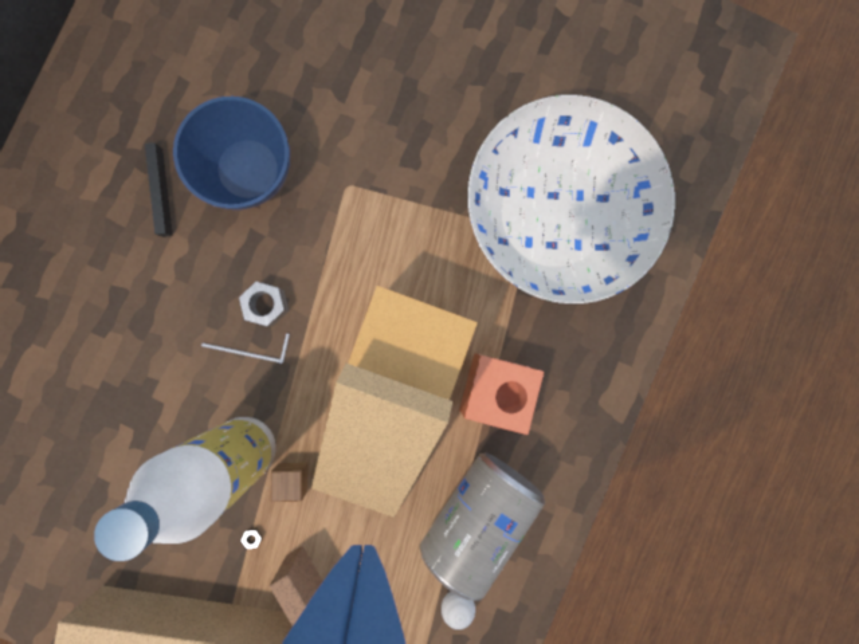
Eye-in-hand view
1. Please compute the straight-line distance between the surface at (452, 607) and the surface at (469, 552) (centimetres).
8.7 centimeters
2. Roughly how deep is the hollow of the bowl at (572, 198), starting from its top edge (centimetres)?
5.1 centimeters
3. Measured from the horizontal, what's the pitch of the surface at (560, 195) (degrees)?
0 deg
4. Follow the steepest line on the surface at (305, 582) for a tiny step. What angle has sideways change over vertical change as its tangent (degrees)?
0 deg
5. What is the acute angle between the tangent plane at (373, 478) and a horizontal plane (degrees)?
44 deg
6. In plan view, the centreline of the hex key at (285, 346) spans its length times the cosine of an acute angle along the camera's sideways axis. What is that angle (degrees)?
12 deg
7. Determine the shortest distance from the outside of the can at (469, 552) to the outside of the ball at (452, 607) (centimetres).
1.7 centimeters
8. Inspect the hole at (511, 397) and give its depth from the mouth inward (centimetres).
3.4 centimeters
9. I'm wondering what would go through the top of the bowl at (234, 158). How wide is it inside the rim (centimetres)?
9.8 centimeters
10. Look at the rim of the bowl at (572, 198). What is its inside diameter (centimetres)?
19.3 centimeters
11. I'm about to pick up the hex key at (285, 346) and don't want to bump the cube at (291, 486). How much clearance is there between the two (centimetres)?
10.0 centimeters
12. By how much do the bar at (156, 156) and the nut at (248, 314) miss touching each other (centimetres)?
9.8 centimeters
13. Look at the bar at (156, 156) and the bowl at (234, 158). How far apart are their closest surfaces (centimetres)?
3.8 centimeters
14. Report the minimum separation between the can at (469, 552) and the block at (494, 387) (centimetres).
3.0 centimeters
